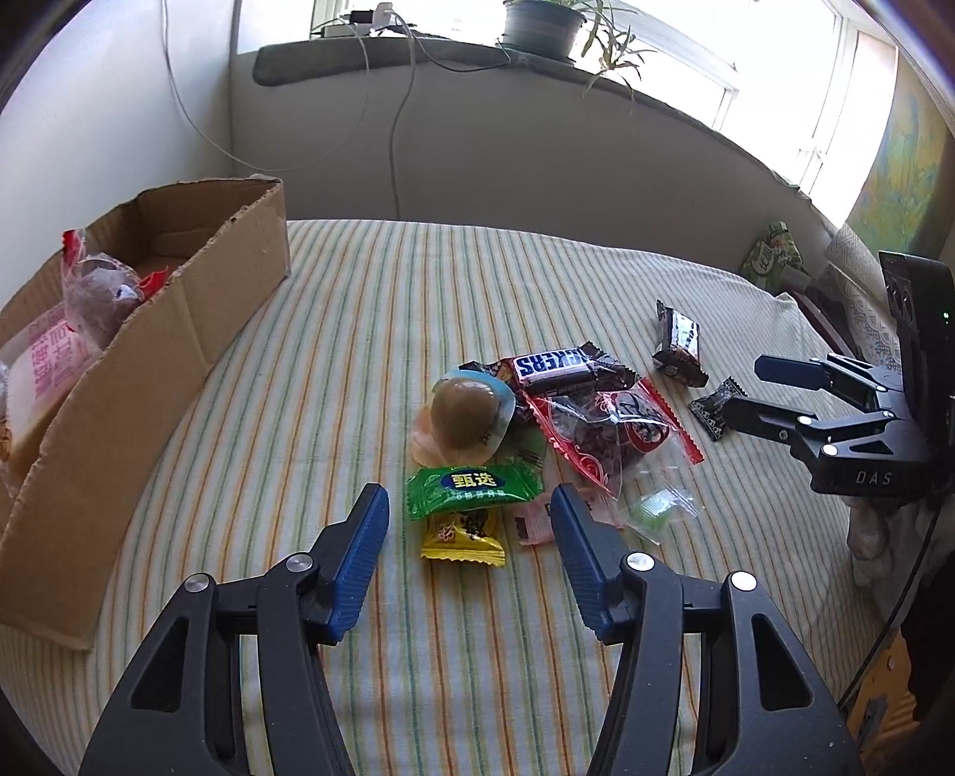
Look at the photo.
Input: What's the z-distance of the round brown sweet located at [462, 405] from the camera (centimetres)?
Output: Roughly 14.1 centimetres.
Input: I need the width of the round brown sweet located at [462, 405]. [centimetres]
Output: Somewhere near 2.6 centimetres.
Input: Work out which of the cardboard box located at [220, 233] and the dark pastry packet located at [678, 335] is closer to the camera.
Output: The nearer one is the cardboard box.
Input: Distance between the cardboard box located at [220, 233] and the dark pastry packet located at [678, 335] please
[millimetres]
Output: They're about 258 millimetres apart.
